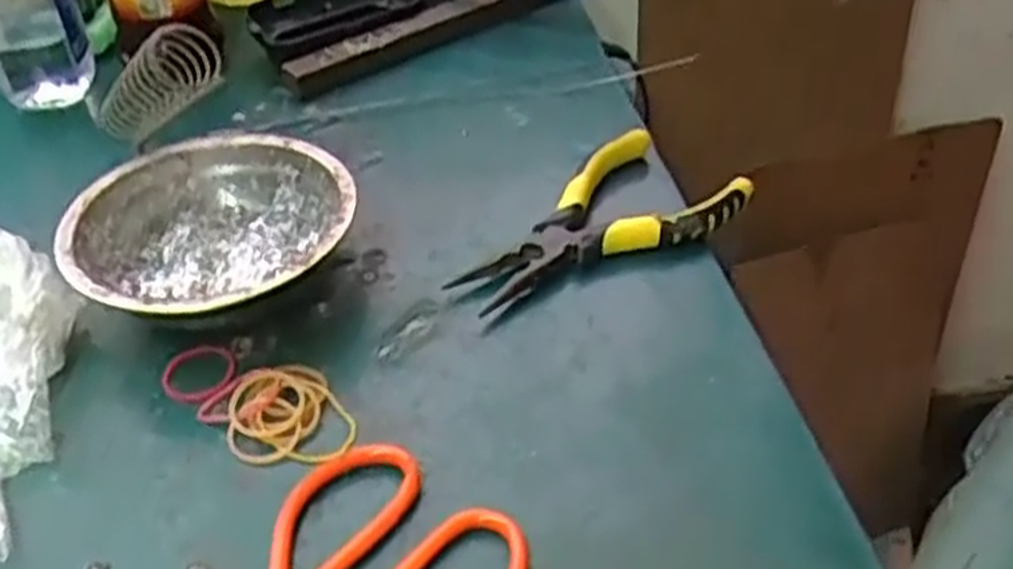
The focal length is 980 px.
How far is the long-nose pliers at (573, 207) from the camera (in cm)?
46.2
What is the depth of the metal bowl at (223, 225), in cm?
44.6
